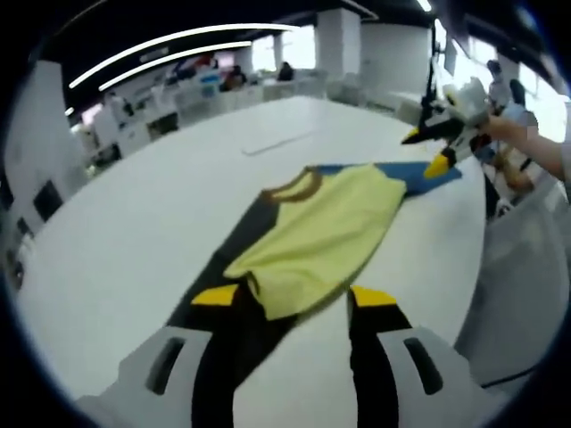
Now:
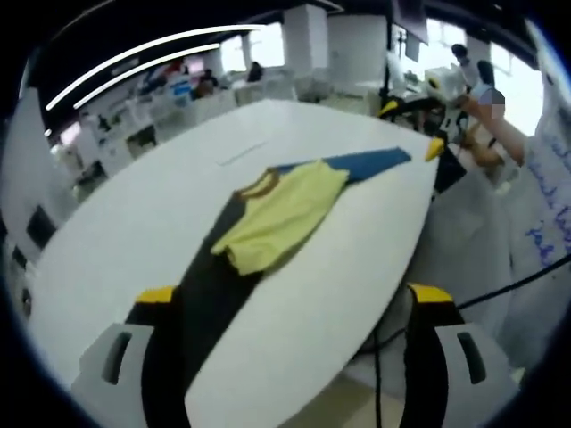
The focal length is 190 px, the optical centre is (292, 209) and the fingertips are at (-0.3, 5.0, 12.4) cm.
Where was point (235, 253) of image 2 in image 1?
[261, 283]
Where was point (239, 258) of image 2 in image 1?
[266, 290]
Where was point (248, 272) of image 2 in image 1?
[280, 315]
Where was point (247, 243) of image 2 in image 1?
[278, 268]
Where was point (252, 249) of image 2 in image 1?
[286, 278]
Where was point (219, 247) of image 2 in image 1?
[237, 270]
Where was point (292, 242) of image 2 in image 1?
[343, 273]
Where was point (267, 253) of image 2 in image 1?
[308, 287]
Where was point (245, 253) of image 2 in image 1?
[276, 284]
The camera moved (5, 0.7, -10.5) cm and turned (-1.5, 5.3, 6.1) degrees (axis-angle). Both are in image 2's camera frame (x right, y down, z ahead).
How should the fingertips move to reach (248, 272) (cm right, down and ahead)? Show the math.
Match in image 1: (280, 315)
Lens distortion: too large to triangulate
Depth ≈ 27.2 cm
Right of the camera ≈ -6.6 cm
Down from the camera ≈ 9.5 cm
Offset = (right, down, depth) - fingertips = (-6.6, 9.5, 27.2) - (-0.3, 5.0, 12.4) = (-6.3, 4.5, 14.8) cm
If I closed now, would that point be between the fingertips? no
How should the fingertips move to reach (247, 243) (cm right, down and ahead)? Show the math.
Match in image 1: (278, 268)
Lens distortion: small
Without the rotation = (278, 268) rotated by (1.5, -5.3, -6.1) degrees = (267, 265)
Disparity in y = 265 - 243 = 22 px
Pixels from centre = 265 - 209 = 56 px
Depth = (focal length × move down - pixels from centre × move ahead) / disparity = (190 × 0.7 - 56 × (-10.5)) / 22 = (133 - (-588)) / 22 = 721 / 22 = 32.8 cm
Right of the camera ≈ -8.0 cm
Down from the camera ≈ 6.1 cm
Offset = (right, down, depth) - fingertips = (-8.0, 6.1, 32.8) - (-0.3, 5.0, 12.4) = (-7.7, 1.1, 20.4) cm
If I closed now, would that point be between the fingertips? no
